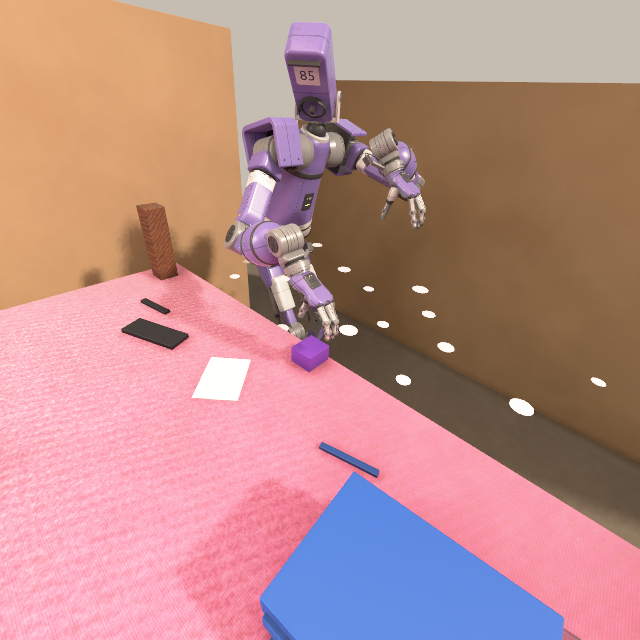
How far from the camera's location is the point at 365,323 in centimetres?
245.1

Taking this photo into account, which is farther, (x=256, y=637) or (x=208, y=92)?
(x=208, y=92)

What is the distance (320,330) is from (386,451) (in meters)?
1.008

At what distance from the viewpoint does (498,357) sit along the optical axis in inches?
72.96

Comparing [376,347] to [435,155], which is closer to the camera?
[435,155]

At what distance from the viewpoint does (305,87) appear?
975 mm

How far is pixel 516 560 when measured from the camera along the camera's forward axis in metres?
0.527

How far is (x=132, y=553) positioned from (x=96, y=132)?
5.039ft

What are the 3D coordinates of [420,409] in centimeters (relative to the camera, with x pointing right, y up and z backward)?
(55.7, -49.6, -178.8)

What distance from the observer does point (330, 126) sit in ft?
4.097

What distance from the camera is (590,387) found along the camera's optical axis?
1.596 metres

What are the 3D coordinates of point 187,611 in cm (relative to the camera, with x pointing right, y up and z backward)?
(-18.5, -40.7, -45.1)

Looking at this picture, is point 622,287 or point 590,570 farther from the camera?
point 622,287

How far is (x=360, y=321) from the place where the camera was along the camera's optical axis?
247.8cm

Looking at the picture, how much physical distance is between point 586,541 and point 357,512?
1.439ft

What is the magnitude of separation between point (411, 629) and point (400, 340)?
200.4cm

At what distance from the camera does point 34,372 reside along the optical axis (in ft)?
2.659

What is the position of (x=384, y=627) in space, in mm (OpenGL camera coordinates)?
(70, -332, -348)

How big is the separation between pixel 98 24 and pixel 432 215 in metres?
1.655

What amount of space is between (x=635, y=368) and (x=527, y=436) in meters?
0.563

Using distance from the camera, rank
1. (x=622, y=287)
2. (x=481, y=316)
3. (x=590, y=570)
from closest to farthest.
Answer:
(x=590, y=570) → (x=622, y=287) → (x=481, y=316)

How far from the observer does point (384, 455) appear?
0.674 m

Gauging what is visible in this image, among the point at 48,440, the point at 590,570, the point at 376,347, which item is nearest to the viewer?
the point at 590,570
